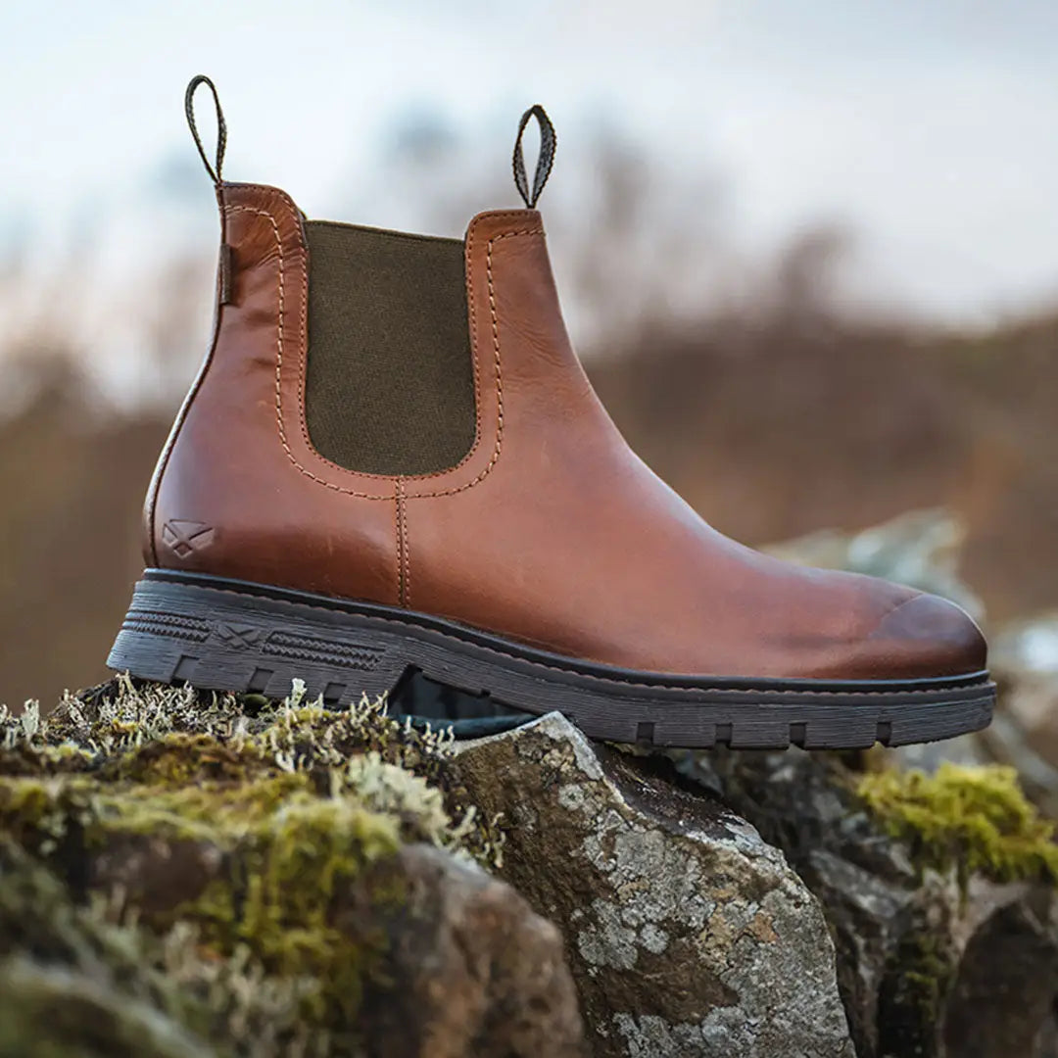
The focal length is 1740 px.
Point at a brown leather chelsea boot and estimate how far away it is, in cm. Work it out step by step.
Pixel: (484, 516)
Endpoints: (198, 383), (979, 726)
Apparent span = √((979 − 198)² + (726 − 383)²) = 853 px
Real span ≈ 29.2 cm
Distance from the camera = focal length × real span ÷ apparent span = 1740 × 29.2 ÷ 853 = 59.6 cm
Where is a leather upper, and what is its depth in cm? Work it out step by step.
Pixel: (506, 502)
Endpoints: (202, 374), (970, 673)
Apparent span = √((970 − 202)² + (673 − 374)²) = 824 px
Real span ≈ 28.3 cm
Distance from the camera = focal length × real span ÷ apparent span = 1740 × 28.3 ÷ 824 = 59.8 cm
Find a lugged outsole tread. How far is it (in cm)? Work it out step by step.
Pixel: (514, 671)
Endpoints: (127, 626), (978, 728)
Apparent span = √((978 − 127)² + (728 − 626)²) = 857 px
Real span ≈ 28.8 cm
Distance from the camera = focal length × real span ÷ apparent span = 1740 × 28.8 ÷ 857 = 58.5 cm
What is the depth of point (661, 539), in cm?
60.7
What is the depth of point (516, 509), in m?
0.595
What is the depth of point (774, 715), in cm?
59.1
